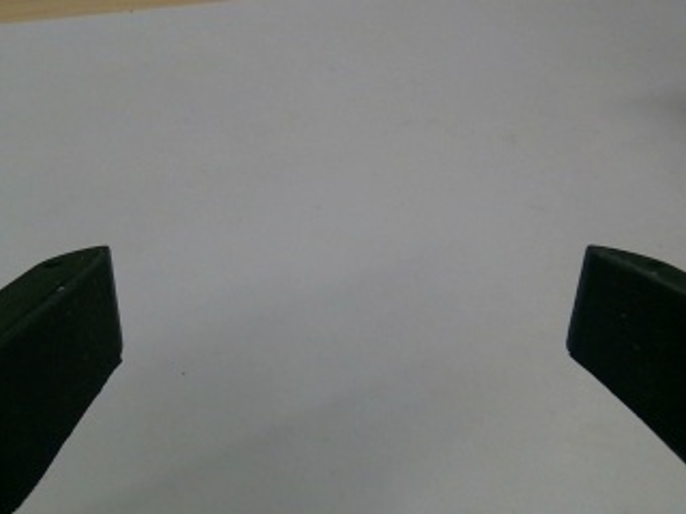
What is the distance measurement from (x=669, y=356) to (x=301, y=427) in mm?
142

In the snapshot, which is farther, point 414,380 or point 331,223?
point 331,223

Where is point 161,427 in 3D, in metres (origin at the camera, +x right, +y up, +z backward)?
(-0.071, -0.067, -0.177)

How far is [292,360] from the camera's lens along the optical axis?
205mm

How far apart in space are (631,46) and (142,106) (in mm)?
439

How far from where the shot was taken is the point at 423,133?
1.028 ft

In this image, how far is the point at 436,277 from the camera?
0.815ft

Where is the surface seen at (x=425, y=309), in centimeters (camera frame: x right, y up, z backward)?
(4.1, -2.6, -23.6)

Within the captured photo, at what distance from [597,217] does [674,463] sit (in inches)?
5.71

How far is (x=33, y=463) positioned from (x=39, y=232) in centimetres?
18.4

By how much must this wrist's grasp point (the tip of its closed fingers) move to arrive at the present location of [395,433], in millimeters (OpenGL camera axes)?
(19, -68, -85)

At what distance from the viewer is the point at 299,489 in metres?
0.176

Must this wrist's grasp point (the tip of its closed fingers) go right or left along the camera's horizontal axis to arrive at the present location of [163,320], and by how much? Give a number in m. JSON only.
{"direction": "left", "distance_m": 0.083}

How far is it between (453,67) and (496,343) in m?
0.233

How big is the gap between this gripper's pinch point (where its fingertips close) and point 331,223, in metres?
0.143

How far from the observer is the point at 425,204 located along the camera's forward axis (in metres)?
0.277

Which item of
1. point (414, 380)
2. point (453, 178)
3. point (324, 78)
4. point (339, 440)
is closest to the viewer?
point (339, 440)

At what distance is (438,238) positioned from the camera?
264 mm

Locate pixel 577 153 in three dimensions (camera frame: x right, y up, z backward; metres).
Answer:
(0.165, 0.073, -0.337)

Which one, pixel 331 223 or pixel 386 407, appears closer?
pixel 386 407

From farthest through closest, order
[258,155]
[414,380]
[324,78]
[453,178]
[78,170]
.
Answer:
[324,78], [453,178], [258,155], [78,170], [414,380]

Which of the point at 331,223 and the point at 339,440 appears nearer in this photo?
the point at 339,440

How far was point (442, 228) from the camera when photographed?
0.269m

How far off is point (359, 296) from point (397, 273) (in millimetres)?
27

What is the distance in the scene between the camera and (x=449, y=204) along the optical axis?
11.06 inches

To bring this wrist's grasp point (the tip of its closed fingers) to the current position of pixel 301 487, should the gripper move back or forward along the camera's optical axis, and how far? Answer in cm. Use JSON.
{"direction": "forward", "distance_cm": 6.4}

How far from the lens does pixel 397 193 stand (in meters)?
0.277
